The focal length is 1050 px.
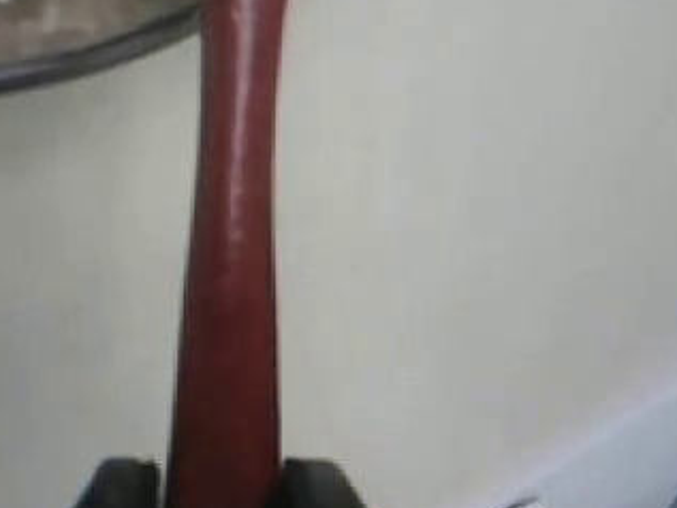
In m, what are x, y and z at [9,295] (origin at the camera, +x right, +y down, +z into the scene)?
(-0.077, 0.010, 0.242)

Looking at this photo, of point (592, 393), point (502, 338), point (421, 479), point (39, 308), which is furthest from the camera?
point (592, 393)

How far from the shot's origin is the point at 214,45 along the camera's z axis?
10.4 cm

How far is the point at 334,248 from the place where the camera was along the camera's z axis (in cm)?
31.6

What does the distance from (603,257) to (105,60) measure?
0.360m

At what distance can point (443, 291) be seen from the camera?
38.3 centimetres

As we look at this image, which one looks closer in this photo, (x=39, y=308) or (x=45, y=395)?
(x=39, y=308)

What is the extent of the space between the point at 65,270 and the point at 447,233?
146mm

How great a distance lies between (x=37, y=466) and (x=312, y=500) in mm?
221

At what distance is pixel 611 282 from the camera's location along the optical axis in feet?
1.574

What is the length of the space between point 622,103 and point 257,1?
10.93 inches

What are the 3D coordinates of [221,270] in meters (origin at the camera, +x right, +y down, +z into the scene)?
(-0.012, 0.002, 0.105)

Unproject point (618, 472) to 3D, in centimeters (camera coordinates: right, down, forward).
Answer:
(18.5, 14.6, 73.0)

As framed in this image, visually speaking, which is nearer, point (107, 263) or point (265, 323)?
point (265, 323)

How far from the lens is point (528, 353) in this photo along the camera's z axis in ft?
1.583

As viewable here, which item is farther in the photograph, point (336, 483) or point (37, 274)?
point (37, 274)

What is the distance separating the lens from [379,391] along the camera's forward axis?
0.415 m

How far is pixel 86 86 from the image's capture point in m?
0.211

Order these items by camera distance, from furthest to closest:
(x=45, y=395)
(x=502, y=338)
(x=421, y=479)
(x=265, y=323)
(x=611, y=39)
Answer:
(x=421, y=479), (x=502, y=338), (x=611, y=39), (x=45, y=395), (x=265, y=323)

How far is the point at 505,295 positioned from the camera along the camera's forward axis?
16.53 inches

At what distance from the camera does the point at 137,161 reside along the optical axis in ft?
0.773

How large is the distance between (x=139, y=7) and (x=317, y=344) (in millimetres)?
241

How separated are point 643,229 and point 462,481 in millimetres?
179
